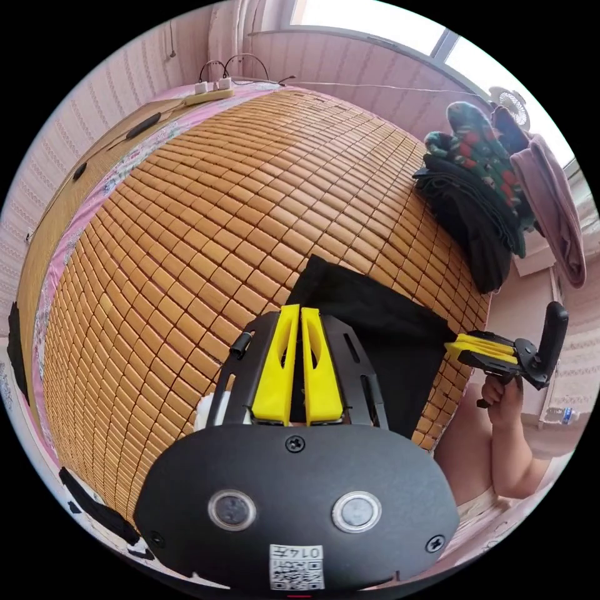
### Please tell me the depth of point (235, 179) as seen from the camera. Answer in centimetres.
22.7 centimetres

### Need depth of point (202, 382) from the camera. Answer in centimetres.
17.6 centimetres

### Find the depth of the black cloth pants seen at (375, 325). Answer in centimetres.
21.4 centimetres

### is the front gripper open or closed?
closed or nearly closed

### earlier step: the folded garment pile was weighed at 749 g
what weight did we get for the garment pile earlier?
it weighed 749 g.

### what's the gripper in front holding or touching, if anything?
nothing clearly gripped

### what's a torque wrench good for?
it lets you tighten a bolt to a set torque so it's not too loose or too tight.

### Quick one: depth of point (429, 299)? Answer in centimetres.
22.8 centimetres

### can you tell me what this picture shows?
a fisheye view of a black gripper with yellow fingers over a brown tiled mat with a dark cloth on it, with a stack of folded fabric and a person holding a second gripper on the right.

